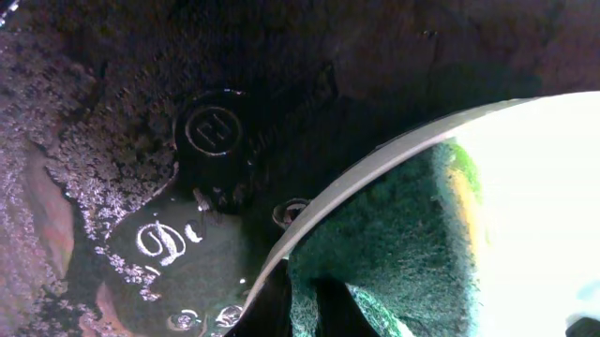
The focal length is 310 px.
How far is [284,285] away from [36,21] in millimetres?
77

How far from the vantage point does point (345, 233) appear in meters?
0.093

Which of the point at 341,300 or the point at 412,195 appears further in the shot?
the point at 412,195

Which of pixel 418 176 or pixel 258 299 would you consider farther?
pixel 418 176

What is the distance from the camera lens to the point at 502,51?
81mm

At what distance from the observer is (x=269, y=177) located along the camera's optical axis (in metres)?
0.087

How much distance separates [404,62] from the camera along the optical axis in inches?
3.10

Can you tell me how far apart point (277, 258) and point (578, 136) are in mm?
106

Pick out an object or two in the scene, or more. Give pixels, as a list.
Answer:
- sponge (394,244)

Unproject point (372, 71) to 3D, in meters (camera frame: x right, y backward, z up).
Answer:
(0.018, -0.078, 0.025)

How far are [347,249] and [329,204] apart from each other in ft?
0.059

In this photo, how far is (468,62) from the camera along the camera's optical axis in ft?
0.269

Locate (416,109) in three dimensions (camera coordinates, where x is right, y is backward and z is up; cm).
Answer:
(3.3, -8.7, 1.7)

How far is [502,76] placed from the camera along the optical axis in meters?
0.086

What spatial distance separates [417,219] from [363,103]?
43mm

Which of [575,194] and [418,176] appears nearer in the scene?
[418,176]

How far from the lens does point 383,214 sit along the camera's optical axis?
0.094 m

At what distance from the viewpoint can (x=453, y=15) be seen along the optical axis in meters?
0.074
